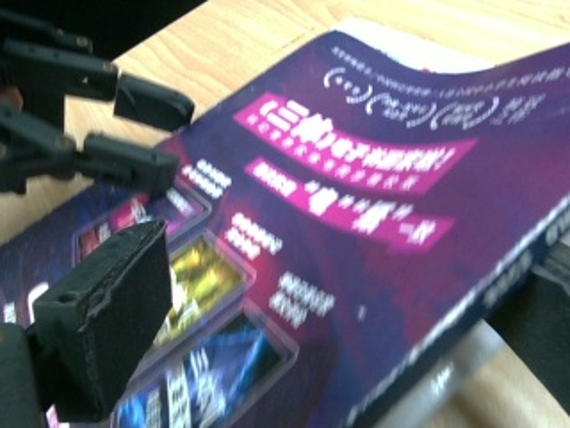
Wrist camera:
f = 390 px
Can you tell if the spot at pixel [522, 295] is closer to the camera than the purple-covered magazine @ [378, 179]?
yes

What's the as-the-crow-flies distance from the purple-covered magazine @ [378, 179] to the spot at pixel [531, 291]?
3.2 inches

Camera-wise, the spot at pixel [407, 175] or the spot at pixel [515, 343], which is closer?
the spot at pixel [515, 343]

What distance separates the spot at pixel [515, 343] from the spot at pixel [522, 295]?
0.5 inches

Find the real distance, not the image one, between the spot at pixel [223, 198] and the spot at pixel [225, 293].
1.8 inches

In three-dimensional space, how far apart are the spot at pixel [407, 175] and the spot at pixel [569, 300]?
3.3 inches

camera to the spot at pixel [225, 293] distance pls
5.6 inches

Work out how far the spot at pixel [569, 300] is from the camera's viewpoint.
2.6 inches

